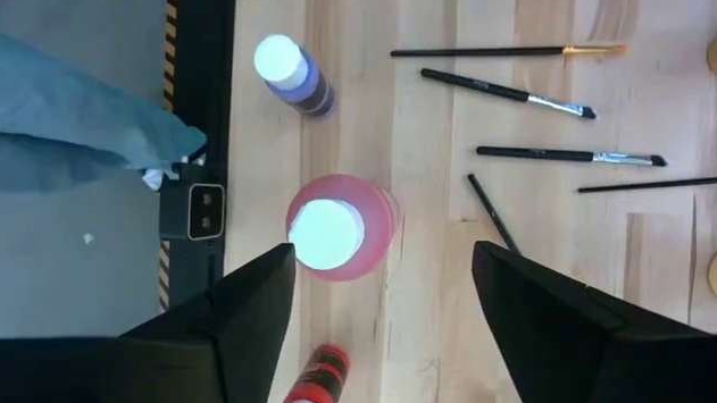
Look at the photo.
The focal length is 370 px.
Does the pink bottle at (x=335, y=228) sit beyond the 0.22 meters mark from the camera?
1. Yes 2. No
2
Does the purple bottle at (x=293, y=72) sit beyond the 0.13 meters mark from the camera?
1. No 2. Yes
2
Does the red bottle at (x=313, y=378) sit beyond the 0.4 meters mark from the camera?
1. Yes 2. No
2
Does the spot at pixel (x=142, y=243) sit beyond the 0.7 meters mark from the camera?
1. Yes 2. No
1
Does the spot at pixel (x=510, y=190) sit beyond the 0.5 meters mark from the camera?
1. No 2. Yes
1
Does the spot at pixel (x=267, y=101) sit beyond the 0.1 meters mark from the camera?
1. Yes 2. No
1
